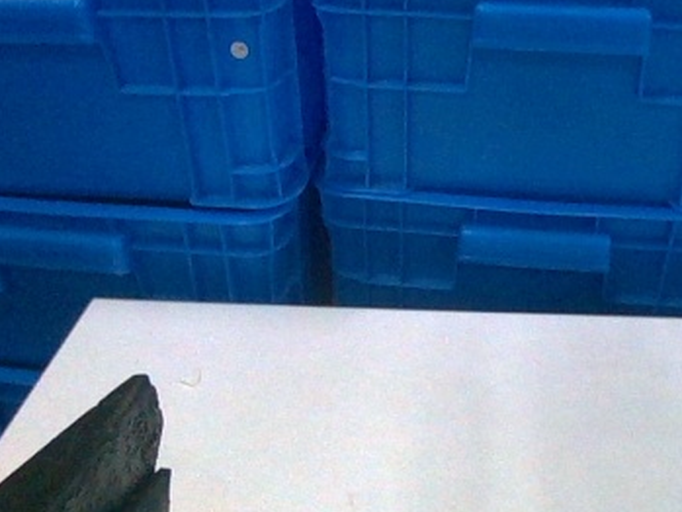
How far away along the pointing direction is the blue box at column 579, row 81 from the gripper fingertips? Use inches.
15.3
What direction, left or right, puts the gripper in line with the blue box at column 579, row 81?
right
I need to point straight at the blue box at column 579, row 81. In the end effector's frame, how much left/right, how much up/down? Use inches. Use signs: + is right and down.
(3.7, 4.5)
